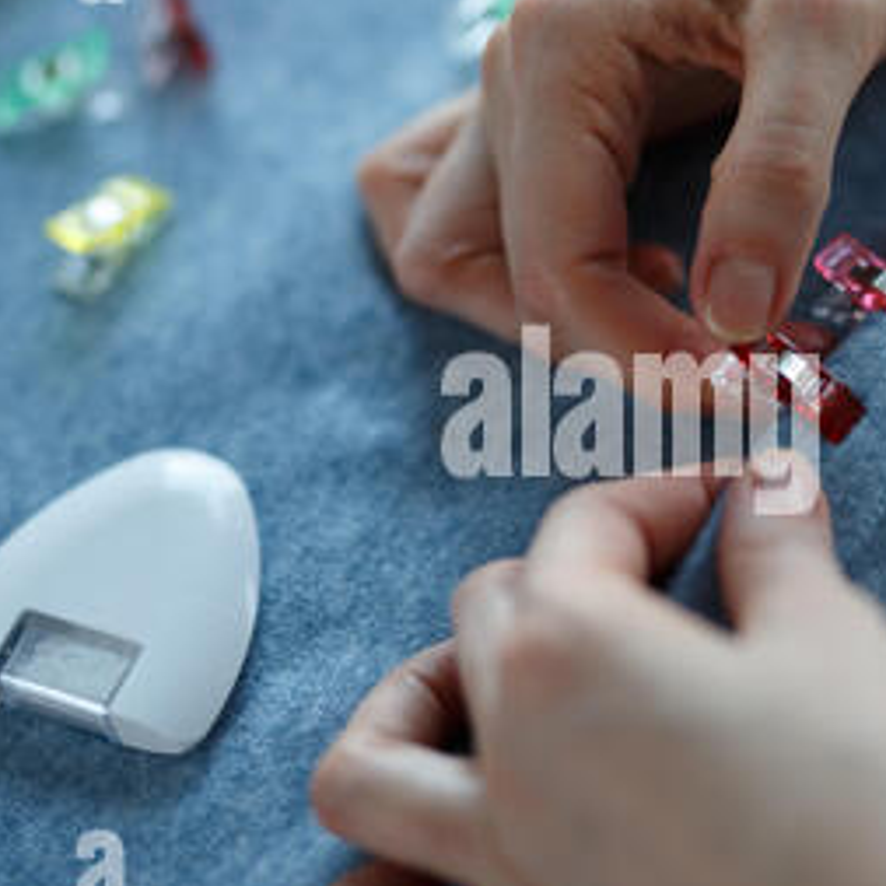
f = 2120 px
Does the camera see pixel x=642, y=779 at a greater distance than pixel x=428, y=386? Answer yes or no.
no
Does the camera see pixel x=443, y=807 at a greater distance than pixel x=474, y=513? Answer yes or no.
no
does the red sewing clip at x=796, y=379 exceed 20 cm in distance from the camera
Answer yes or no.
yes
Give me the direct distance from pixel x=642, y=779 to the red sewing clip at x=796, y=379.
8.8 cm
